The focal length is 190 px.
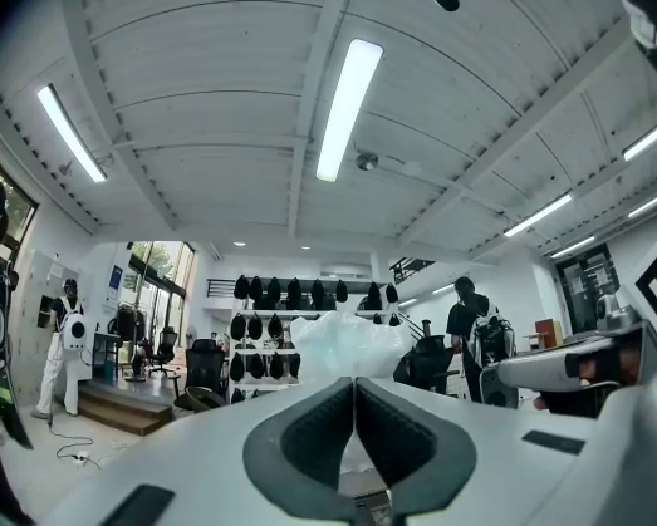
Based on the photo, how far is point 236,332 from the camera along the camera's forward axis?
1808 mm

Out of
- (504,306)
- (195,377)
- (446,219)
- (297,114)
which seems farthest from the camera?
(504,306)

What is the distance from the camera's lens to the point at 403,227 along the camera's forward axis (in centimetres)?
311.3

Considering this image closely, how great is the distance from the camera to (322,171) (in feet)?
5.593

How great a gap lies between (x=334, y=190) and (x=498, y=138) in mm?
2002

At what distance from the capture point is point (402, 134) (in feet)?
5.336

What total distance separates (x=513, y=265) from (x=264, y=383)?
17.973ft

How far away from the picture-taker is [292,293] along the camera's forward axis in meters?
2.139

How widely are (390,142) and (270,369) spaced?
8.601ft

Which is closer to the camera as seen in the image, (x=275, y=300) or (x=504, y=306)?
(x=275, y=300)

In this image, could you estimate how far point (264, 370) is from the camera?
176.7 cm

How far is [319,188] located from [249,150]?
0.937 meters

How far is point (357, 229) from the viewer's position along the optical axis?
319.4 cm

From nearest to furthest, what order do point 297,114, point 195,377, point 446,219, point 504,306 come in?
point 297,114, point 195,377, point 446,219, point 504,306

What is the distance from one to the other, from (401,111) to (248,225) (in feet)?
8.522

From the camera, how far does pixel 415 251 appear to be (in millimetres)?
3415

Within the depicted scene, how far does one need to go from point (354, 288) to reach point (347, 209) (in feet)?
3.780

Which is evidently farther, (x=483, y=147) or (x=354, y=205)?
(x=354, y=205)

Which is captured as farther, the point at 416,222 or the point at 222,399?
the point at 416,222

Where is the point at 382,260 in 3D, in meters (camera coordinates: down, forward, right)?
(-0.053, 3.231, 0.940)

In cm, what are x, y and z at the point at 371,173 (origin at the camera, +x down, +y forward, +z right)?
(-106.8, 213.2, 48.4)

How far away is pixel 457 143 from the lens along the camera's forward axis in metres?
1.588

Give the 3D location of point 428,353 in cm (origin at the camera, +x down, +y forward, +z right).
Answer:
(79.7, 142.1, 88.3)
